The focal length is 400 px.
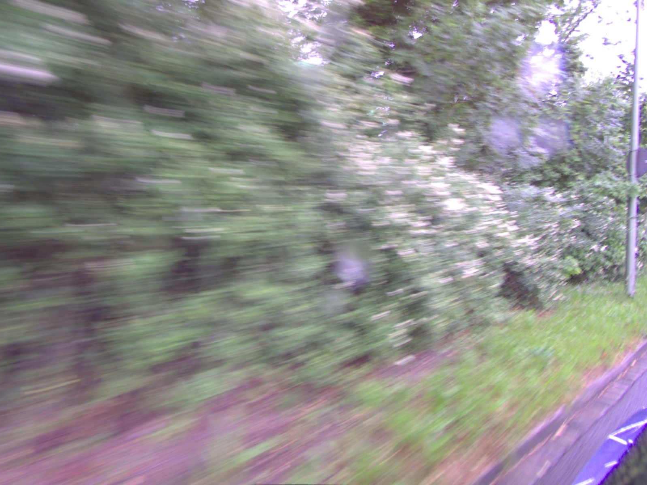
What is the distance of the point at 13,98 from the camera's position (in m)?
1.92

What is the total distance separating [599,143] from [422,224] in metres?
7.41

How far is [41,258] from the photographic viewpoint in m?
2.26

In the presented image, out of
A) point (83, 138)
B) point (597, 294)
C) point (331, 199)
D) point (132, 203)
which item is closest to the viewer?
point (83, 138)

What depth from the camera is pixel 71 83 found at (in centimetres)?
202

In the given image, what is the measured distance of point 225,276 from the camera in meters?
3.15

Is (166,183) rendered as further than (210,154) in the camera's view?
No

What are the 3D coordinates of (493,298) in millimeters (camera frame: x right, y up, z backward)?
(2422, -774, -5897)

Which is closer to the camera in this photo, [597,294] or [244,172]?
[244,172]

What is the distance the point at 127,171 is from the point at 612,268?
12218mm

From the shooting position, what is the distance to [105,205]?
7.74 ft

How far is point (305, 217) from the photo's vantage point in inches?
128

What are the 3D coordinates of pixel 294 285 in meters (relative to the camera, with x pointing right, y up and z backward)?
(-0.32, -0.45, -4.37)

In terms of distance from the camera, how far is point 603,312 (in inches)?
258

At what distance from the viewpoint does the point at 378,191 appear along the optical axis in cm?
384

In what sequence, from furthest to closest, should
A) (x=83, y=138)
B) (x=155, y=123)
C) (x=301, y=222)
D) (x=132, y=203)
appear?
(x=301, y=222) > (x=155, y=123) > (x=132, y=203) > (x=83, y=138)

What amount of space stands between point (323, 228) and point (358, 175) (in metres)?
0.71

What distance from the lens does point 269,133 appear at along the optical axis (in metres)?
2.80

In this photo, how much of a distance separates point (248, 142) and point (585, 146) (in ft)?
30.3

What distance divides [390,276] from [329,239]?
2.25 feet

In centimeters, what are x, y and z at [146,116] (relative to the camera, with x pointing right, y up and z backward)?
(-112, 77, -246)

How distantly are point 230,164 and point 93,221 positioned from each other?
0.84 m

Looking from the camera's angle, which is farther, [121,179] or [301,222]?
[301,222]
